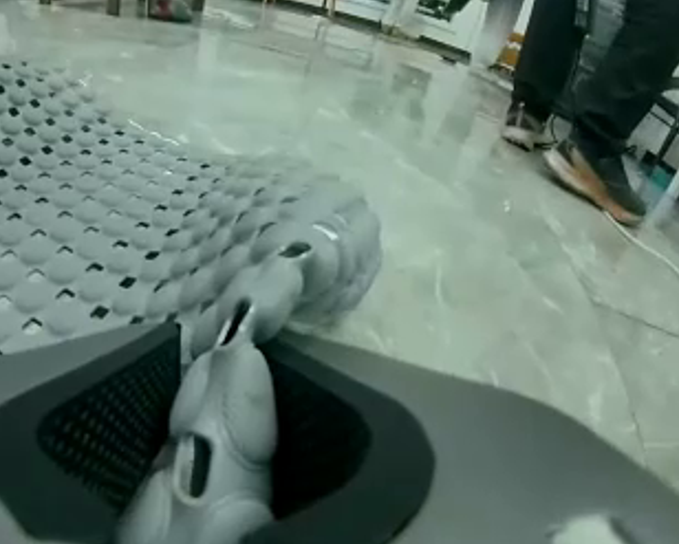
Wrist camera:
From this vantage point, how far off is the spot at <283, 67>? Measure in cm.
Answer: 70.9 centimeters or so.
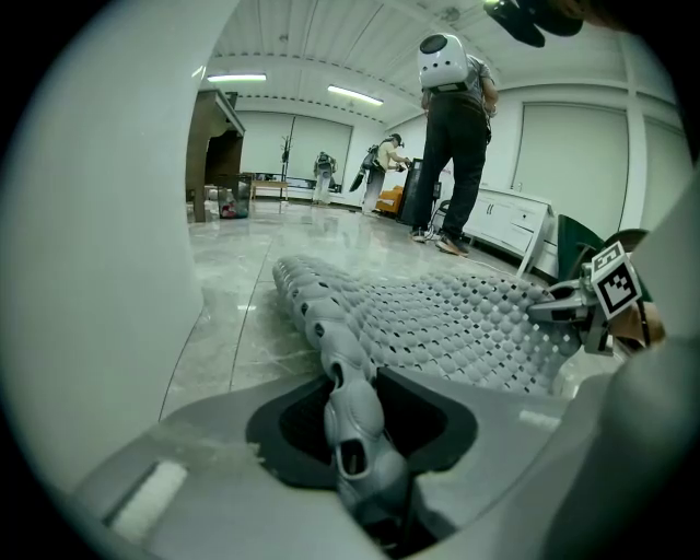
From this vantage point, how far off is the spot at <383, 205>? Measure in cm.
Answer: 296.3 centimeters or so.
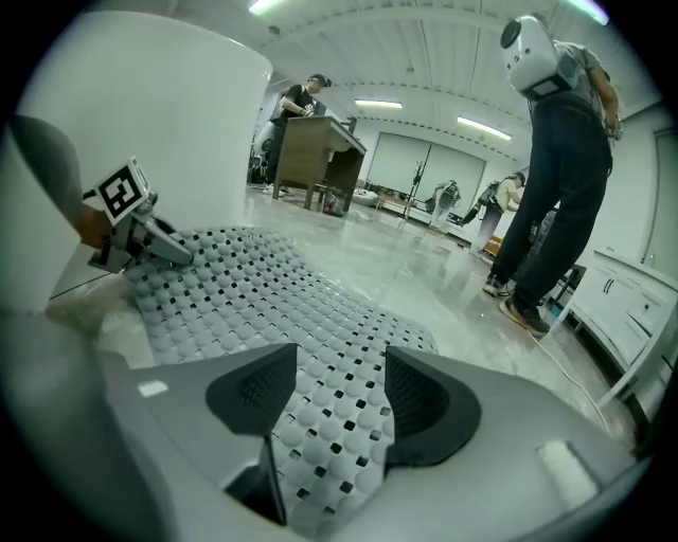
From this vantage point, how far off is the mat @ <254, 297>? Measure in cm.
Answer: 24.8 centimeters or so.
